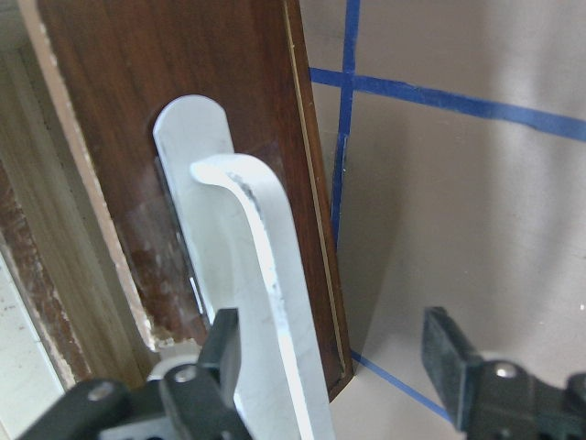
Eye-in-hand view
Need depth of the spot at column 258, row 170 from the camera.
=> 13.4 centimeters
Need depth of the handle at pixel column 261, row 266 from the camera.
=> 14.1 centimeters
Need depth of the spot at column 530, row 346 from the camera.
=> 26.4 centimeters
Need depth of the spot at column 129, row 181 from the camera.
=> 13.3 centimeters
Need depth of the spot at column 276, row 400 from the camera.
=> 16.8 centimeters
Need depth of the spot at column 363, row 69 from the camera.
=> 26.7 centimeters
